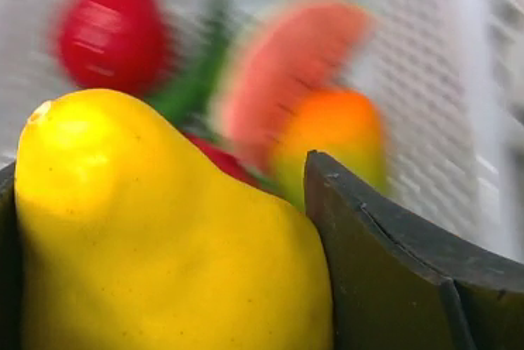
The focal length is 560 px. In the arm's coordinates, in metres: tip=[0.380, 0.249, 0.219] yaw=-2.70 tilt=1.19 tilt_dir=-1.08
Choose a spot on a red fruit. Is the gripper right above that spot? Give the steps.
Red fruit: at (111, 31)
Where the gripper would land: (179, 164)
Error right in the image ≈ -0.063 m
Error up in the image ≈ 0.103 m
Image right, in the arm's axes = (cos(yaw), sin(yaw)) = (cos(-2.70), sin(-2.70)) = (-0.904, -0.427)
Image up, in the arm's axes = (-sin(yaw), cos(yaw)) = (0.427, -0.904)
Move = error right × image right + error up × image up = -0.063 × (-0.904, -0.427) + 0.103 × (0.427, -0.904) = (0.101, -0.066) m
Goal = tip + move = (0.380, 0.249) + (0.101, -0.066) = (0.481, 0.183) m
Length of the move = √(0.101² + (-0.066)²) = 0.121 m
Lined up (within 0.02 m)? 0.121 ≥ 0.02, so no
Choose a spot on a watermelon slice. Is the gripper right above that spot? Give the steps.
Watermelon slice: at (290, 55)
Where the gripper would land: (179, 164)
Error right in the image ≈ 0.037 m
Error up in the image ≈ 0.097 m
Image right, in the arm's axes = (cos(yaw), sin(yaw)) = (cos(-2.70), sin(-2.70)) = (-0.904, -0.427)
Image up, in the arm's axes = (-sin(yaw), cos(yaw)) = (0.427, -0.904)
Move = error right × image right + error up × image up = 0.037 × (-0.904, -0.427) + 0.097 × (0.427, -0.904) = (0.008, -0.103) m
Goal = tip + move = (0.380, 0.249) + (0.008, -0.103) = (0.388, 0.146) m
Length of the move = √(0.008² + (-0.103)²) = 0.103 m
Lined up (within 0.02 m)? 0.103 ≥ 0.02, so no
